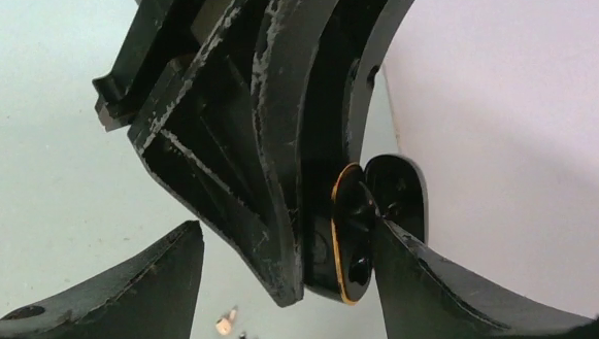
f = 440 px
In the comparison between the spot at (571, 33) and the spot at (279, 99), the closer to the camera is the spot at (279, 99).
Of the spot at (359, 10) and the spot at (109, 226), nearest the camera position is the spot at (359, 10).
The spot at (564, 211) sits 62 centimetres from the camera.
distance from the spot at (359, 10) to the spot at (571, 33) is roughly 56 centimetres
